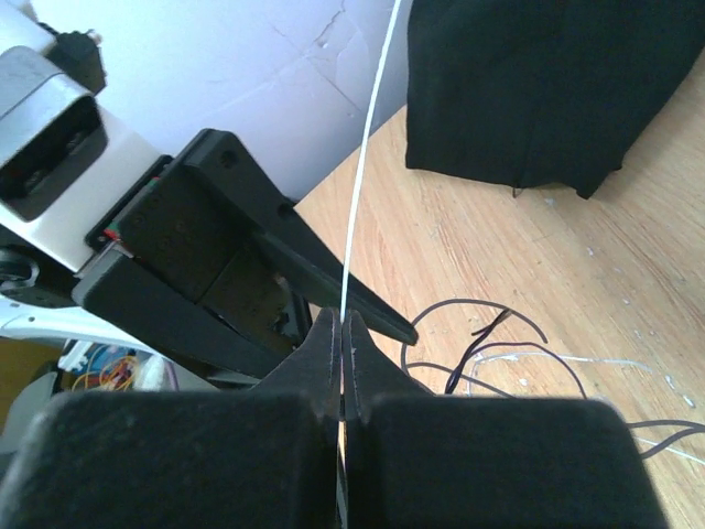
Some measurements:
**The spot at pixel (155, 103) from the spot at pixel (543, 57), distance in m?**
Approximately 0.498 m.

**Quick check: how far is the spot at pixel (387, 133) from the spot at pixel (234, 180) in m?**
Approximately 0.481 m.

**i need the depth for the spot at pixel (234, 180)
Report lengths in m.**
Approximately 0.178 m.

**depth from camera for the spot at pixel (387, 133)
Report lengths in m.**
Approximately 0.623 m.

